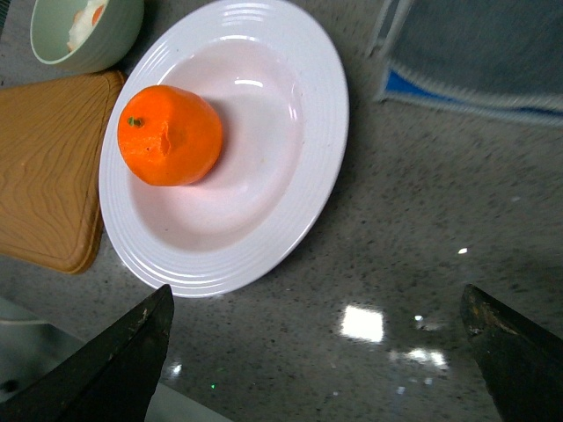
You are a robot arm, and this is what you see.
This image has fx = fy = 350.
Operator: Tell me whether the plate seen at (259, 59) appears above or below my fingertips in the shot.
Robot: above
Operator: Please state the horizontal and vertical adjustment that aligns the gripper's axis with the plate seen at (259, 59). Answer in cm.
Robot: 2.6 left; 4.0 up
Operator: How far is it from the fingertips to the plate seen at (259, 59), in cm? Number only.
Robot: 21.4
